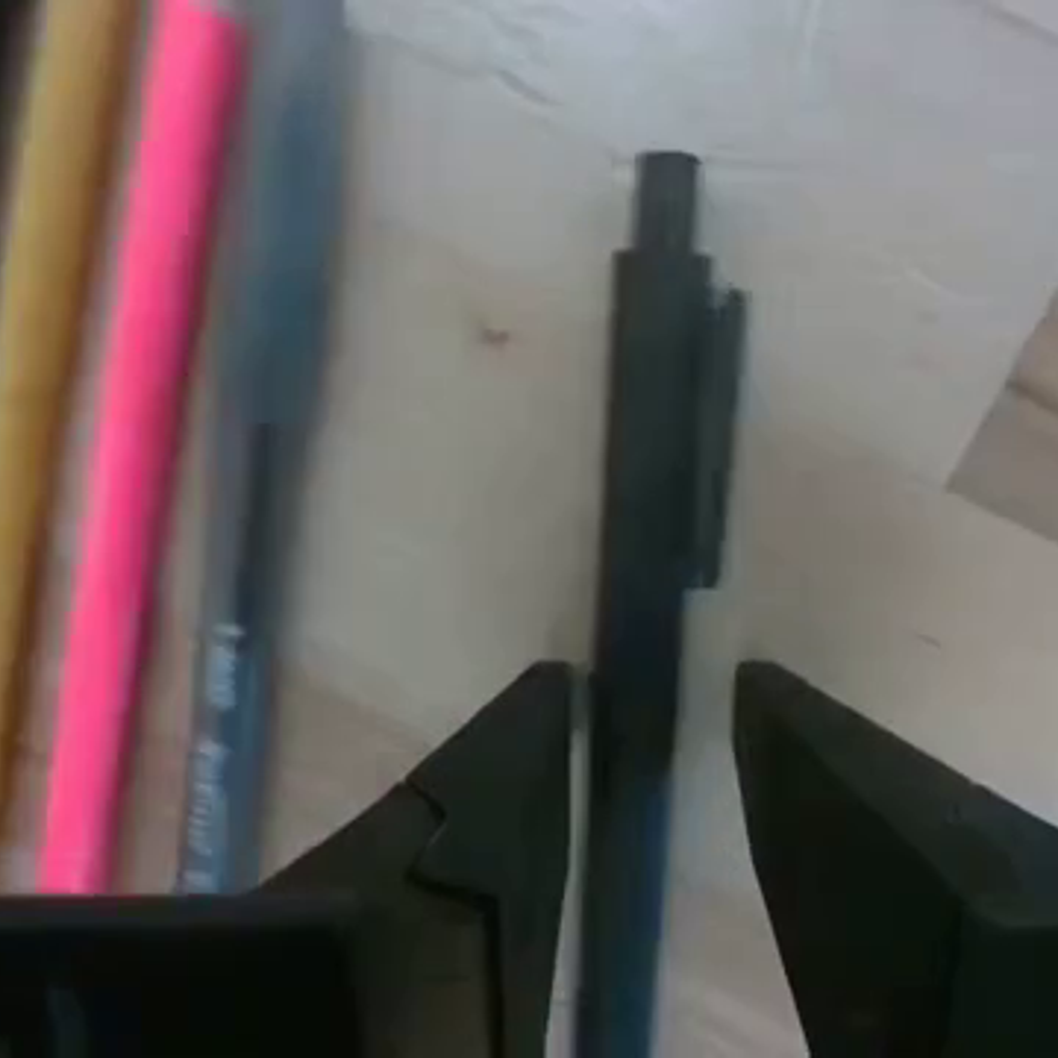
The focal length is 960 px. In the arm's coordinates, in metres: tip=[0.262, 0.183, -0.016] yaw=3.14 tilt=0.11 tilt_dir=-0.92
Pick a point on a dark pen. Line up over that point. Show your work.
Dark pen: pixel (653, 504)
Going straight down, the gripper lands at: (661, 701)
Gap right in the image ~ -0.001 m
Gap up in the image ~ 0.024 m
Image right, in the arm's axes = (cos(yaw), sin(yaw)) = (cos(3.14), sin(3.14)) = (-1.000, 0.002)
Image up, in the arm's axes = (-sin(yaw), cos(yaw)) = (-0.002, -1.000)
Move = gap right * image right + gap up * image up = -0.001 * (-1.000, 0.002) + 0.024 * (-0.002, -1.000) = (0.001, -0.024) m
Goal = tip + move = (0.262, 0.183) + (0.001, -0.024) = (0.263, 0.159) m
Distance to move = sqrt(0.001**2 + (-0.024)**2) = 0.024 m
Lined up to begin with (within 0.02 m)? 0.024 >= 0.02, so no
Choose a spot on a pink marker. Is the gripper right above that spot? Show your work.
Pink marker: pixel (148, 412)
Going straight down, the gripper lands at: (661, 701)
Gap right in the image ~ -0.055 m
Gap up in the image ~ 0.033 m
Image right, in the arm's axes = (cos(yaw), sin(yaw)) = (cos(3.14), sin(3.14)) = (-1.000, 0.002)
Image up, in the arm's axes = (-sin(yaw), cos(yaw)) = (-0.002, -1.000)
Move = gap right * image right + gap up * image up = -0.055 * (-1.000, 0.002) + 0.033 * (-0.002, -1.000) = (0.055, -0.033) m
Goal = tip + move = (0.262, 0.183) + (0.055, -0.033) = (0.317, 0.150) m
Distance to move = sqrt(0.055**2 + (-0.033)**2) = 0.064 m
Lined up (within 0.02 m)? 0.064 >= 0.02, so no
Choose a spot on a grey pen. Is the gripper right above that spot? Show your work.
Grey pen: pixel (257, 468)
Going straight down, the gripper lands at: (661, 701)
Gap right in the image ~ -0.044 m
Gap up in the image ~ 0.027 m
Image right, in the arm's axes = (cos(yaw), sin(yaw)) = (cos(3.14), sin(3.14)) = (-1.000, 0.002)
Image up, in the arm's axes = (-sin(yaw), cos(yaw)) = (-0.002, -1.000)
Move = gap right * image right + gap up * image up = -0.044 * (-1.000, 0.002) + 0.027 * (-0.002, -1.000) = (0.044, -0.027) m
Goal = tip + move = (0.262, 0.183) + (0.044, -0.027) = (0.306, 0.156) m
Distance to move = sqrt(0.044**2 + (-0.027)**2) = 0.052 m
Lined up (within 0.02 m)? 0.052 >= 0.02, so no
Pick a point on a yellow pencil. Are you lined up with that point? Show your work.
Yellow pencil: pixel (24, 442)
Going straight down, the gripper lands at: (661, 701)
Gap right in the image ~ -0.069 m
Gap up in the image ~ 0.030 m
Image right, in the arm's axes = (cos(yaw), sin(yaw)) = (cos(3.14), sin(3.14)) = (-1.000, 0.002)
Image up, in the arm's axes = (-sin(yaw), cos(yaw)) = (-0.002, -1.000)
Move = gap right * image right + gap up * image up = -0.069 * (-1.000, 0.002) + 0.030 * (-0.002, -1.000) = (0.069, -0.030) m
Goal = tip + move = (0.262, 0.183) + (0.069, -0.030) = (0.331, 0.153) m
Distance to move = sqrt(0.069**2 + (-0.030)**2) = 0.075 m
Lined up (within 0.02 m)? 0.075 >= 0.02, so no
